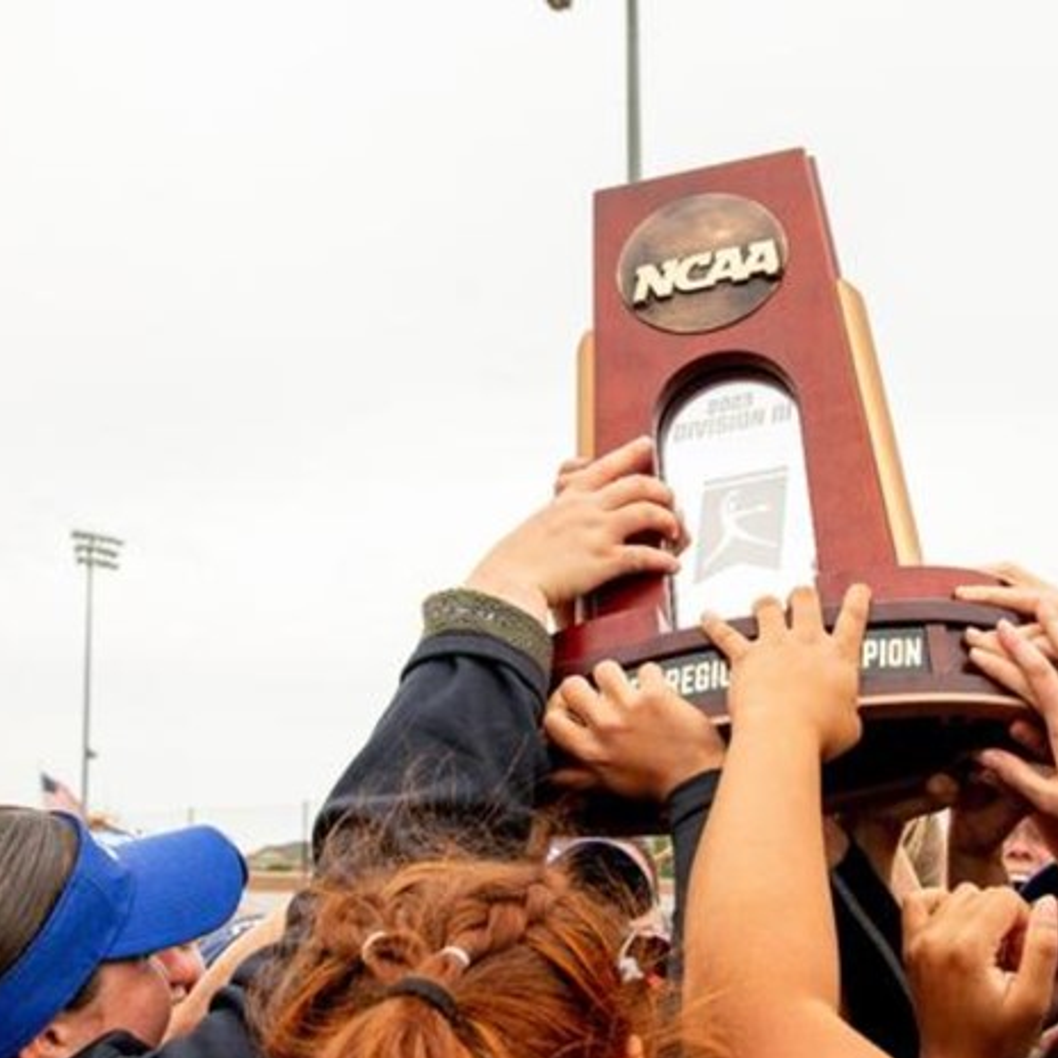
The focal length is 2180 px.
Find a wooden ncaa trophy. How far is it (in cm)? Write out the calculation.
Position in the image: (769, 459)
Edge pixels: (660, 178), (894, 796)
Apparent span = √((894 - 660)² + (796 - 178)²) = 661 px
True span ≈ 47.4 cm
Depth = focal length × true span / apparent span = 2180 × 47.4 / 661 = 156.3 cm
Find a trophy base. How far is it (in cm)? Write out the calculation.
Position in the image: (894, 705)
Edge pixels: (555, 673), (1018, 701)
Apparent span = √((1018 - 555)² + (701 - 673)²) = 464 px
True span ≈ 30.2 cm
Depth = focal length × true span / apparent span = 2180 × 30.2 / 464 = 141.9 cm
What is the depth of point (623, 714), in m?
1.39
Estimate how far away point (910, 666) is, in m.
1.39
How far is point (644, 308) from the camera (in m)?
1.58
